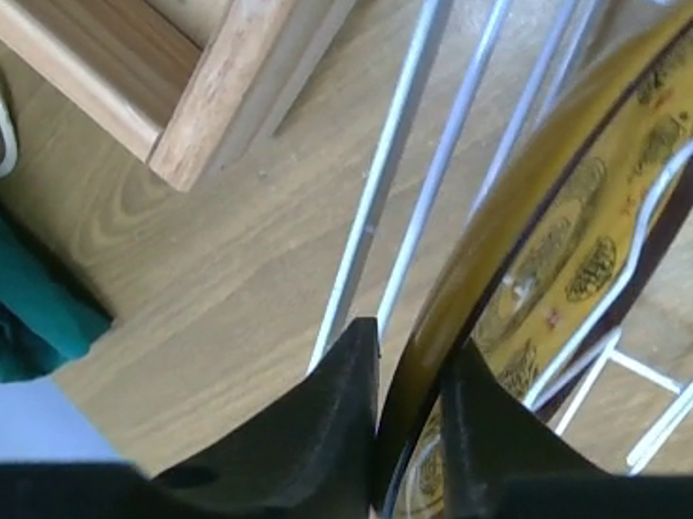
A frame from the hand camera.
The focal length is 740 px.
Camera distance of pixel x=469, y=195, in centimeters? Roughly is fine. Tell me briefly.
Measured from the camera, pixel x=469, y=195 is 26 cm away.
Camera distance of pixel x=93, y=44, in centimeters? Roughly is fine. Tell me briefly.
Measured from the camera, pixel x=93, y=44 is 25 cm away.
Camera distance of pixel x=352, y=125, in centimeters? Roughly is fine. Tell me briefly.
Measured from the camera, pixel x=352, y=125 is 27 cm away.
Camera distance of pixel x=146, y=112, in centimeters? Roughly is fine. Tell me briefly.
Measured from the camera, pixel x=146, y=112 is 24 cm away.
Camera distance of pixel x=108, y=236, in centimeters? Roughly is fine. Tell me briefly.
Measured from the camera, pixel x=108, y=236 is 36 cm away.
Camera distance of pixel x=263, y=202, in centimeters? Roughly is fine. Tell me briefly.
Measured from the camera, pixel x=263, y=202 is 30 cm away.
